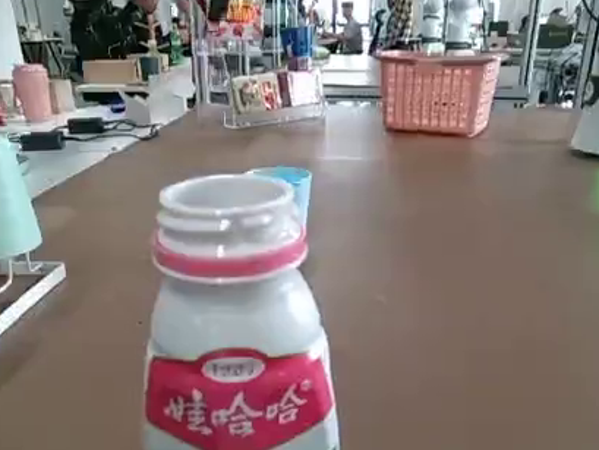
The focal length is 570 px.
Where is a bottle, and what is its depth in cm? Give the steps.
Position in the image: (239, 406)
Endpoints: (145, 408), (334, 407)
Size in pixels = sqrt((334 - 145)**2 + (408 - 407)**2) = 189 px
Real size ~ 5.1 cm
Distance from the camera = focal length * real size / size in pixels = 570 * 5.1 / 189 = 15.4 cm
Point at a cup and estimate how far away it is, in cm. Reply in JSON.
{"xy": [305, 179], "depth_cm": 61.9}
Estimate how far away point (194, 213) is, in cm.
13.5
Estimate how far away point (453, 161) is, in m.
1.060
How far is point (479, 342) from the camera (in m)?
0.465
